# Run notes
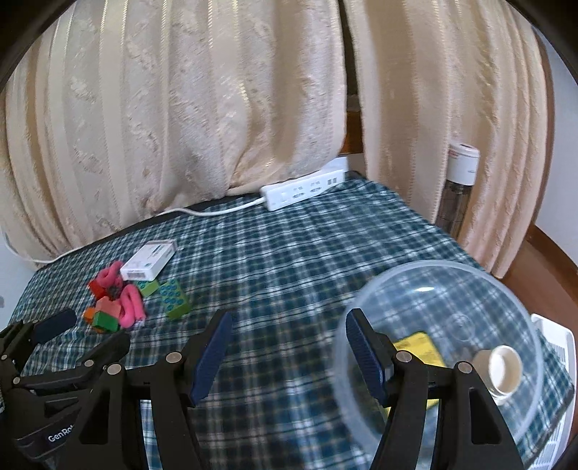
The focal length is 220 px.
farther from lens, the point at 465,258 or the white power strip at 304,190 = the white power strip at 304,190
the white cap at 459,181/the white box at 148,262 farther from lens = the white cap
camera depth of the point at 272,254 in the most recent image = 32 cm
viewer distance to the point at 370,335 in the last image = 9 cm
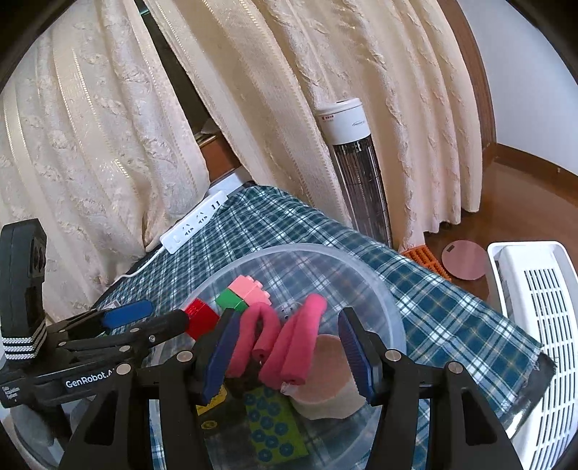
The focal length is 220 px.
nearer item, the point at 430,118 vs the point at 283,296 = the point at 283,296
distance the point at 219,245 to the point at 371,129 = 63 cm
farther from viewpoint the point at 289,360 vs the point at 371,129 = the point at 371,129
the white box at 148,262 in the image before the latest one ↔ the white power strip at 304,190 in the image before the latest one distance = 31 cm
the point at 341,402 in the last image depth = 11 cm
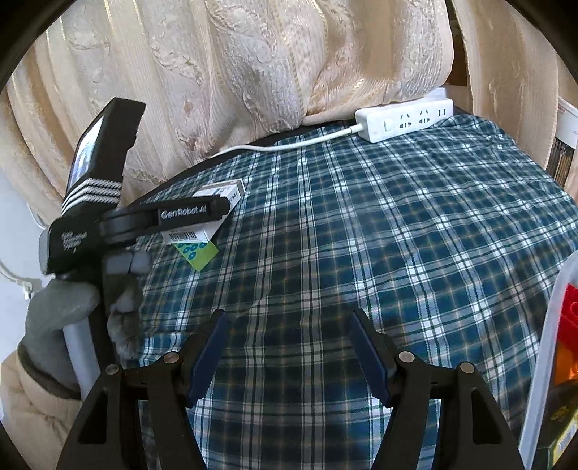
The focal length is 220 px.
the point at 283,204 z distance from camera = 23 cm
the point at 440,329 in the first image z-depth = 18 cm
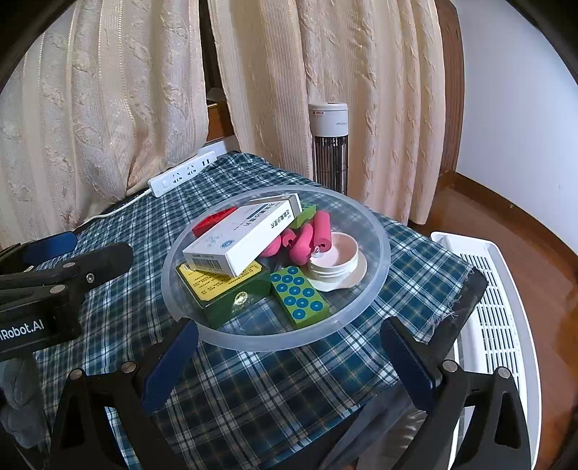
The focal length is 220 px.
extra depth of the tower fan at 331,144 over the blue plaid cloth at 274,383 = 45 cm
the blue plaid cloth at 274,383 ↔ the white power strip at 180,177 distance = 49 cm
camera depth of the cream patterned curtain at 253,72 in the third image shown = 22 cm
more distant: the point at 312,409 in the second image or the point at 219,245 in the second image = the point at 219,245 in the second image
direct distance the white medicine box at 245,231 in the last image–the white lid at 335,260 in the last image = 8 cm
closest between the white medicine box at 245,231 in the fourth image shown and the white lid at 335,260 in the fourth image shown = the white medicine box
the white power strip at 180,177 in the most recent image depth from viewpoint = 46 cm
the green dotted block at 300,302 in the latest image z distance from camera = 17 cm
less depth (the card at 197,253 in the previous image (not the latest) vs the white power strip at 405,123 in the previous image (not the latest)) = the card
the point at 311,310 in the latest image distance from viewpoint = 17 cm
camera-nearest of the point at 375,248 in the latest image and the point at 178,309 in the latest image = the point at 178,309 in the latest image
